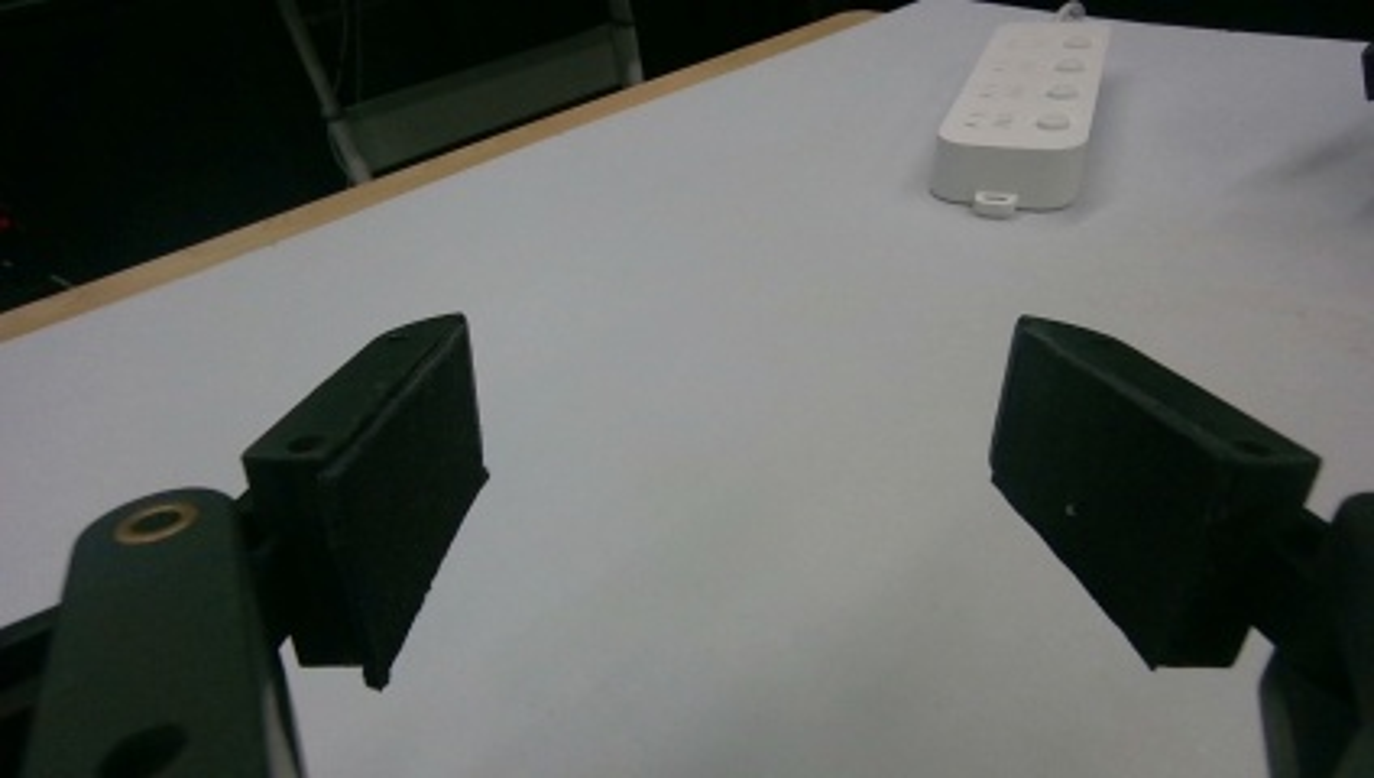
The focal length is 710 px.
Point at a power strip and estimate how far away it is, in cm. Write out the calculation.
Pixel: (1025, 111)
Edges: (957, 99), (1090, 124)
Apparent span = √((1090 - 957)² + (124 - 99)²) = 135 px
Actual span ≈ 7.0 cm
Distance from the camera = focal length · actual span / apparent span = 710 · 7.0 / 135 = 36.8 cm
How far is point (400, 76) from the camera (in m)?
1.627
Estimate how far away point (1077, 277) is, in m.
0.297
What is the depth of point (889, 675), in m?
0.178
